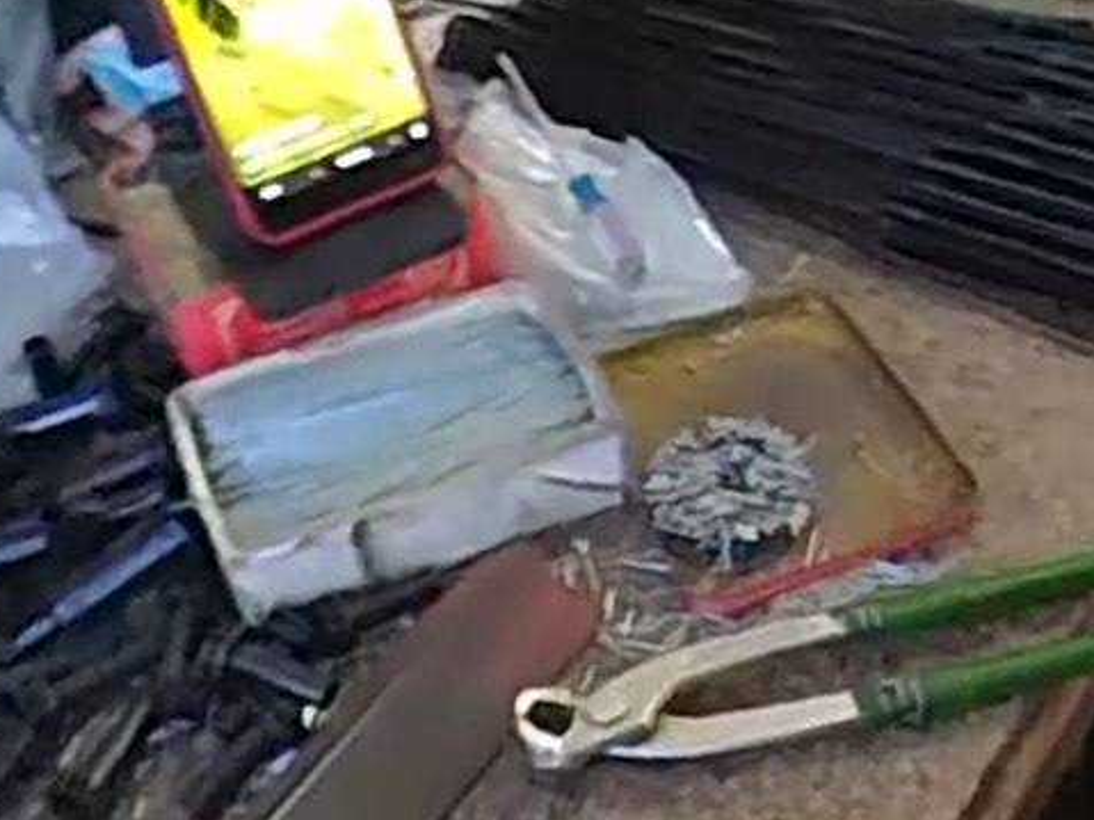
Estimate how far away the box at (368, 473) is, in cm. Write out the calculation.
Edge pixels: (197, 515), (605, 384)
Real span: about 13.8 cm
Apparent span = sqrt((605 - 197)^2 + (515 - 384)^2) = 429 px
Focal length: about 1650 px
Depth = focal length * real span / apparent span = 1650 * 13.8 / 429 = 53.1 cm
